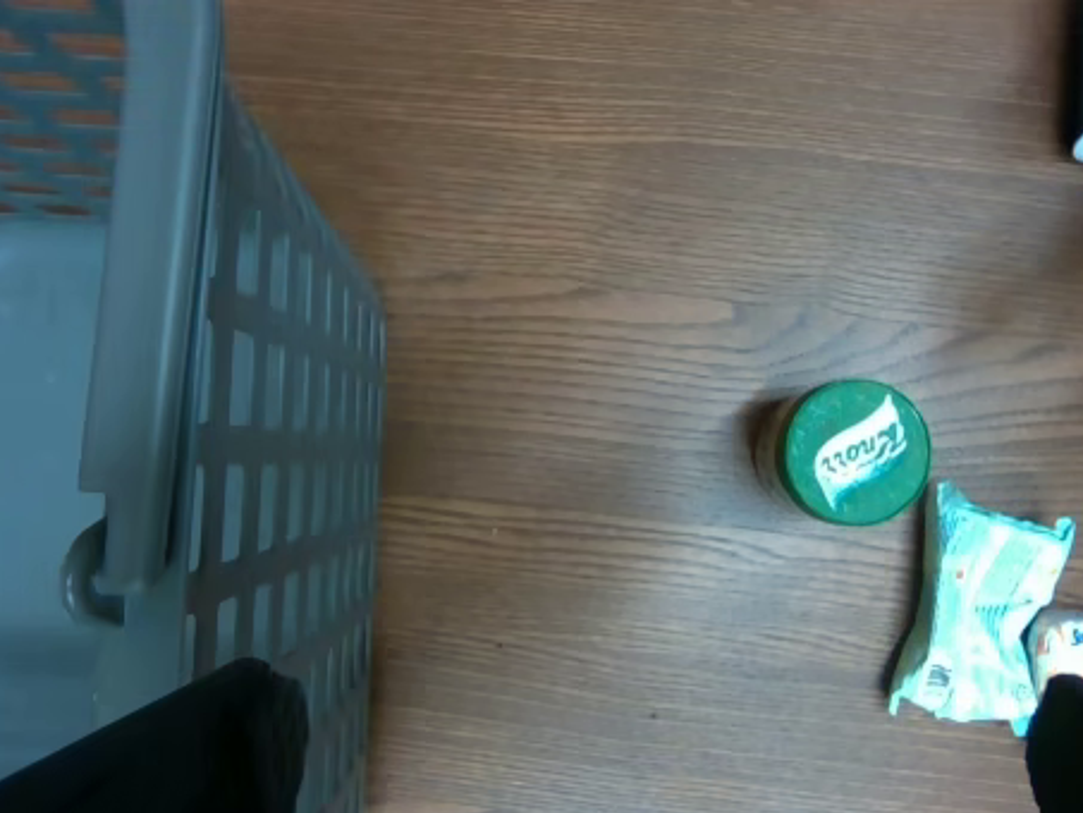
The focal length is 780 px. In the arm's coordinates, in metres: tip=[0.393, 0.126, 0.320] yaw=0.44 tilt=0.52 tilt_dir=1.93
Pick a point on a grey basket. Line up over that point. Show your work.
Grey basket: at (137, 319)
Where the gripper would land: (628, 532)
Gap right in the picture ≈ -0.098 m
Gap up in the picture ≈ 0.058 m
Picture right, in the arm's axes = (cos(yaw), sin(yaw)) = (cos(0.44), sin(0.44)) = (0.905, 0.426)
Picture up, in the arm's axes = (-sin(yaw), cos(yaw)) = (-0.426, 0.905)
Move = gap right × picture right + gap up × picture up = -0.098 × (0.905, 0.426) + 0.058 × (-0.426, 0.905) = (-0.113, 0.011) m
Goal = tip + move = (0.393, 0.126) + (-0.113, 0.011) = (0.280, 0.137) m
Distance to move = √((-0.113)² + 0.011²) = 0.114 m
Lined up already (within 0.02 m)? 0.114 ≥ 0.02, so no
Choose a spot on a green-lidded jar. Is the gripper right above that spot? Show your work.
Green-lidded jar: at (842, 445)
Where the gripper would land: (628, 532)
Gap right in the picture ≈ 0.092 m
Gap up in the picture ≈ 0.044 m
Picture right, in the arm's axes = (cos(yaw), sin(yaw)) = (cos(0.44), sin(0.44)) = (0.905, 0.426)
Picture up, in the arm's axes = (-sin(yaw), cos(yaw)) = (-0.426, 0.905)
Move = gap right × picture right + gap up × picture up = 0.092 × (0.905, 0.426) + 0.044 × (-0.426, 0.905) = (0.065, 0.079) m
Goal = tip + move = (0.393, 0.126) + (0.065, 0.079) = (0.458, 0.205) m
Distance to move = √(0.065² + 0.079²) = 0.102 m
Lined up (within 0.02 m)? 0.102 ≥ 0.02, so no
